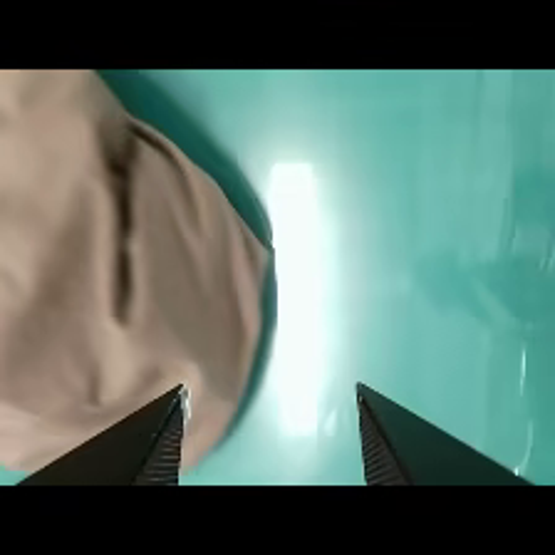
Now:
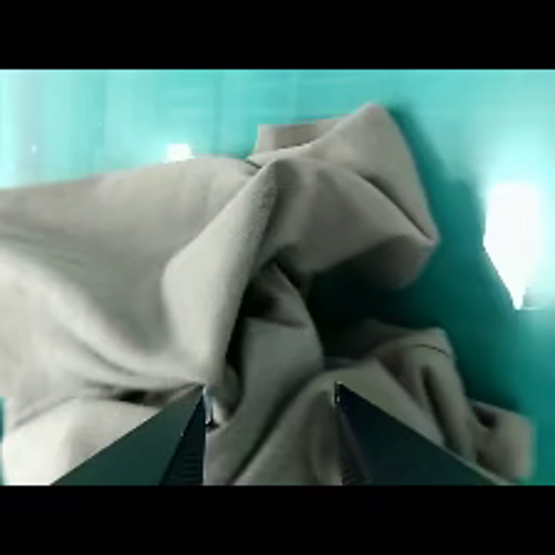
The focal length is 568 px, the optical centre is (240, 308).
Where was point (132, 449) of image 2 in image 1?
on the gripper
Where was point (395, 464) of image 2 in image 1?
on the gripper
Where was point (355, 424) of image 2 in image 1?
on the gripper
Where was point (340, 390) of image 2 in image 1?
on the gripper
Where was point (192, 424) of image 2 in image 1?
on the gripper
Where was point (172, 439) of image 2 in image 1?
on the gripper
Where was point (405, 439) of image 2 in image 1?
on the gripper
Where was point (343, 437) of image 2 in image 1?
on the gripper
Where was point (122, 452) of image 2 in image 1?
on the gripper
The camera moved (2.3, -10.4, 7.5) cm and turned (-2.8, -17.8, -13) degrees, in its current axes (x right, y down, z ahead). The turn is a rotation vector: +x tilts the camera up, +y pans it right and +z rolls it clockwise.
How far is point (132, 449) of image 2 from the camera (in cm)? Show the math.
Same point in image 1: it moves with the camera, so can't triangulate
Depth by eye: about 12.1 cm
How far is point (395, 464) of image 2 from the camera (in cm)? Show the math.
Same point in image 1: it moves with the camera, so can't triangulate
Depth by eye: about 11.4 cm
